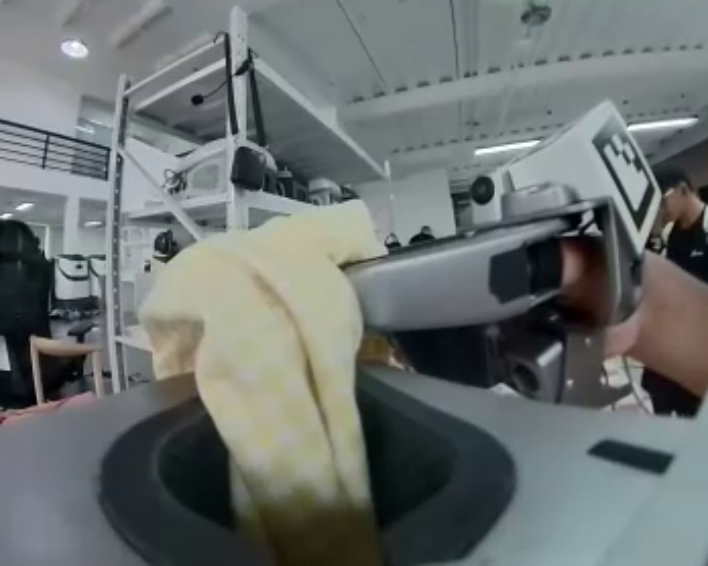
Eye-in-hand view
sensor-to-surface at (365,53) distance ... 6.8 ft
the surface at (365,96) camera distance ... 9.3 ft
less depth (the surface at (96,135) vs the surface at (47,163)) ... The surface at (47,163)
sensor-to-surface at (171,70) distance ... 2.3 ft
estimated depth of the surface at (385,267) ... 0.4 ft
